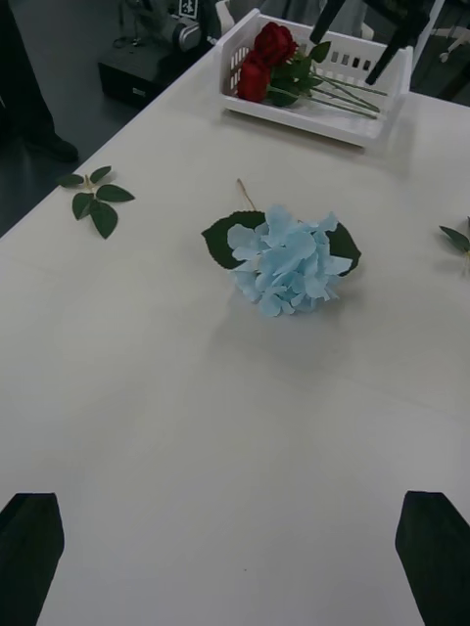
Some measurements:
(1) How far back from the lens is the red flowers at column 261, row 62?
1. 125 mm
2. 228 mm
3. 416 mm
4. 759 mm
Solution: 4. 759 mm
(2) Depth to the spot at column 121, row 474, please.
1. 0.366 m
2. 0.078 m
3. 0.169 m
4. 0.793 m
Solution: 1. 0.366 m
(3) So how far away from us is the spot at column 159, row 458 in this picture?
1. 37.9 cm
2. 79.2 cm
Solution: 1. 37.9 cm
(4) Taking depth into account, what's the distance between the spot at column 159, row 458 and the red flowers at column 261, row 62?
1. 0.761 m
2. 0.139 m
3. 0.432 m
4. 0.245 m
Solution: 1. 0.761 m
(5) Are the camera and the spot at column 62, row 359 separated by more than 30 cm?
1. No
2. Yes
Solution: 2. Yes
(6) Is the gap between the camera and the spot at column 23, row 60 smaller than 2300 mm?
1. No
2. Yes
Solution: 2. Yes
